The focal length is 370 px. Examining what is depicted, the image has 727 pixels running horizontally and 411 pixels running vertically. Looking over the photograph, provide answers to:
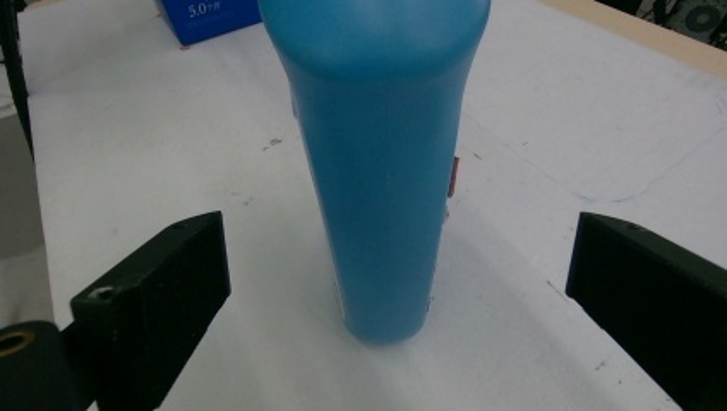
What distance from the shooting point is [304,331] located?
0.193 m

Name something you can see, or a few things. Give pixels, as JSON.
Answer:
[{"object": "blue box", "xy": [210, 14]}]

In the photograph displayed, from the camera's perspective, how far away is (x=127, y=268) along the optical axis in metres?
0.068

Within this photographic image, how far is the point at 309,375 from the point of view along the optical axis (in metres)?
0.179

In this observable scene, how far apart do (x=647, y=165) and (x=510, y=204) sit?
105 millimetres

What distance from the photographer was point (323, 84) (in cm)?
7.2

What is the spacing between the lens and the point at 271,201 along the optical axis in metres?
0.248

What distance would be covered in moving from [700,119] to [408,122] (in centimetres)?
32.0

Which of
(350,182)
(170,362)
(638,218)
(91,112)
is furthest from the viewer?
(91,112)

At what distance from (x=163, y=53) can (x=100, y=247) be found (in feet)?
0.755

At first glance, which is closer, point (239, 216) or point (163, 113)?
point (239, 216)

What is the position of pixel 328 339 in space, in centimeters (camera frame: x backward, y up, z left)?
(-19.0, -6.8, 1.7)

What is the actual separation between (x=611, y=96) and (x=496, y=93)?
91mm

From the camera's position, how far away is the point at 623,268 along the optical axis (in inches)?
3.15

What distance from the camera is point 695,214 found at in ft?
0.743

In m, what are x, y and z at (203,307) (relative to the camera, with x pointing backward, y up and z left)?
(-0.083, -0.023, 0.036)

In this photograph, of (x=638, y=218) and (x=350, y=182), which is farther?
(x=638, y=218)

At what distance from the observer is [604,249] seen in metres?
0.085
